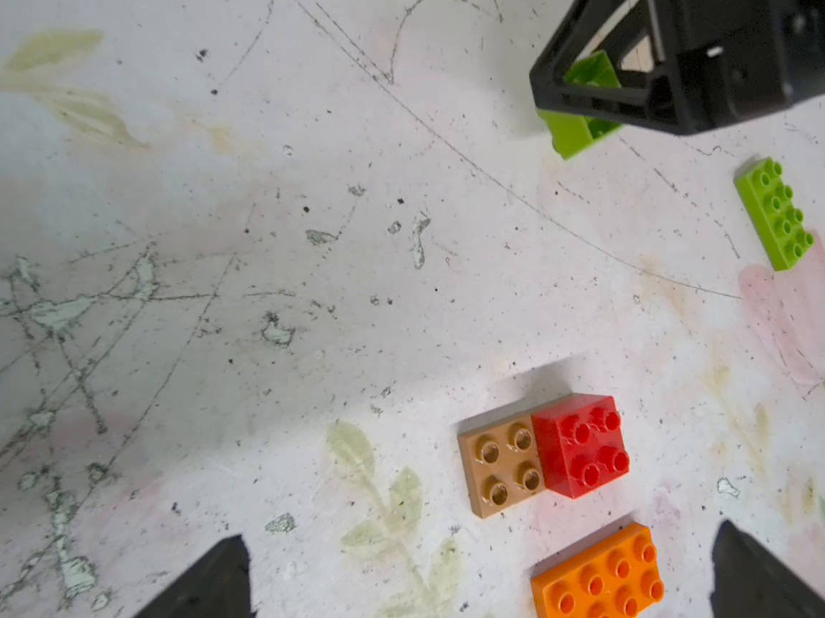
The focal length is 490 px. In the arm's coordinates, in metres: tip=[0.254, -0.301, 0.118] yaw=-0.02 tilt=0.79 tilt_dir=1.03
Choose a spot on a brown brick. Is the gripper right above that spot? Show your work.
Brown brick: at (499, 469)
Spot straight below the gripper: (362, 480)
Offset right in the picture ≈ 0.055 m
Offset up in the picture ≈ 0.002 m
Picture right, in the arm's axes = (cos(yaw), sin(yaw)) = (cos(-0.02), sin(-0.02)) = (1.000, -0.020)
Picture up, in the arm's axes = (-sin(yaw), cos(yaw)) = (0.020, 1.000)
Move = offset right × picture right + offset up × picture up = 0.055 × (1.000, -0.020) + 0.002 × (0.020, 1.000) = (0.055, 0.001) m
Goal = tip + move = (0.254, -0.301) + (0.055, 0.001) = (0.309, -0.300) m
Length of the move = √(0.055² + 0.001²) = 0.055 m
Lined up (within 0.02 m)? 0.055 ≥ 0.02, so no
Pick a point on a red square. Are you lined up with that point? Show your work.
Red square: at (581, 442)
Spot straight below the gripper: (362, 480)
Offset right in the picture ≈ 0.079 m
Offset up in the picture ≈ 0.014 m
Picture right, in the arm's axes = (cos(yaw), sin(yaw)) = (cos(-0.02), sin(-0.02)) = (1.000, -0.020)
Picture up, in the arm's axes = (-sin(yaw), cos(yaw)) = (0.020, 1.000)
Move = offset right × picture right + offset up × picture up = 0.079 × (1.000, -0.020) + 0.014 × (0.020, 1.000) = (0.079, 0.012) m
Goal = tip + move = (0.254, -0.301) + (0.079, 0.012) = (0.333, -0.289) m
Length of the move = √(0.079² + 0.012²) = 0.080 m
Lined up (within 0.02 m)? 0.080 ≥ 0.02, so no
